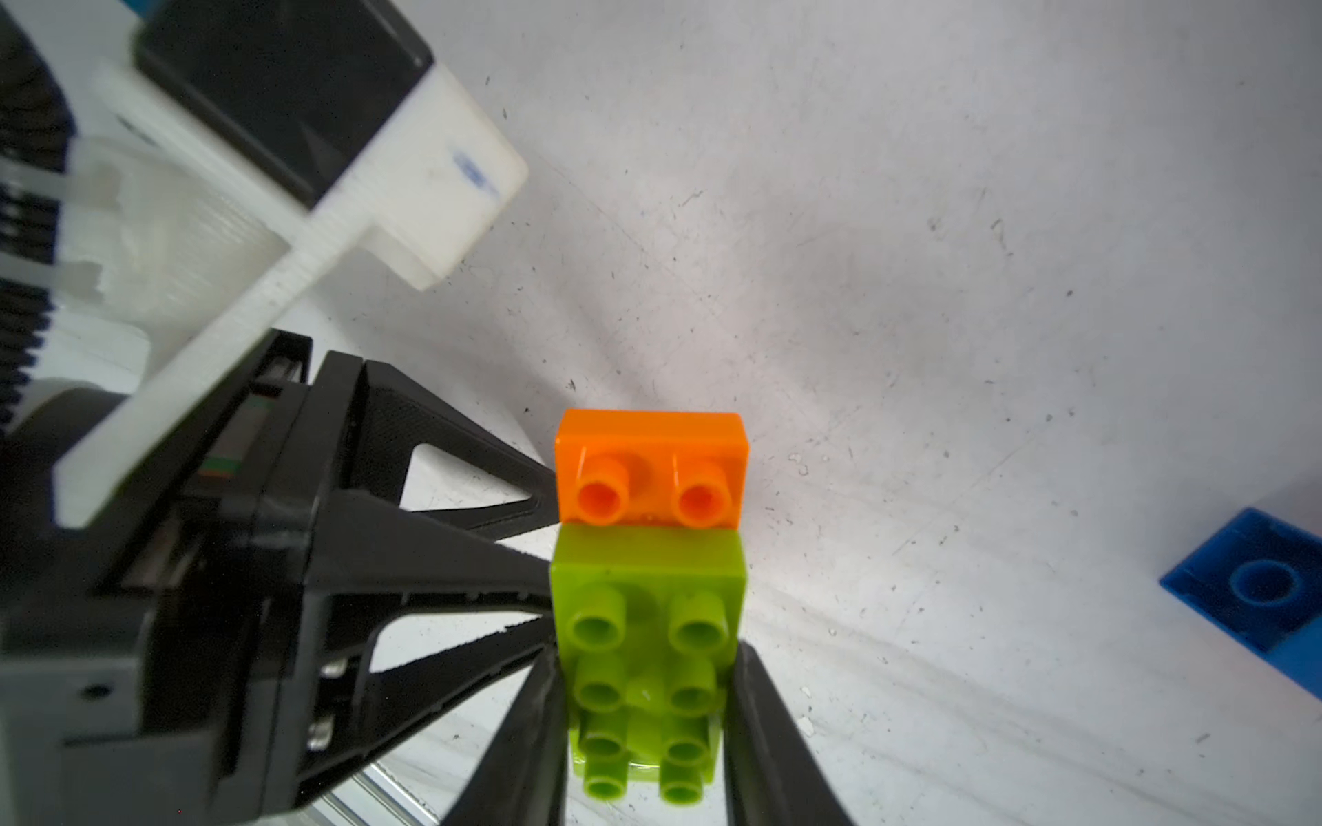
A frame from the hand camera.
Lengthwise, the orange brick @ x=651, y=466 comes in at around 33 mm.
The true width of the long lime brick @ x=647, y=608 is 31 mm.
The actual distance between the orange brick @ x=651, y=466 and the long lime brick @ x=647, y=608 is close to 23 mm.
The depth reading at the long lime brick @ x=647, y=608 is 79 mm.
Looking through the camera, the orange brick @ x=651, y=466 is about 80 mm away.
